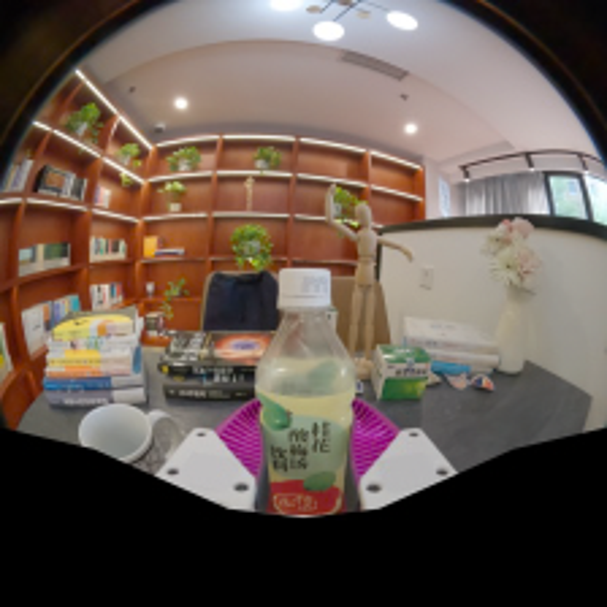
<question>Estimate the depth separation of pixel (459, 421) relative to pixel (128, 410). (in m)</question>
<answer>about 0.129 meters</answer>
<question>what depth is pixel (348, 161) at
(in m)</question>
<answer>about 2.345 meters</answer>
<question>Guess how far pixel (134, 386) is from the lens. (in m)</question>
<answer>about 0.287 meters</answer>
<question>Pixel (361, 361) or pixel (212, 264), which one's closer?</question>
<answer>pixel (361, 361)</answer>
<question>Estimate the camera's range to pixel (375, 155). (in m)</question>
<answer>about 2.248 meters</answer>
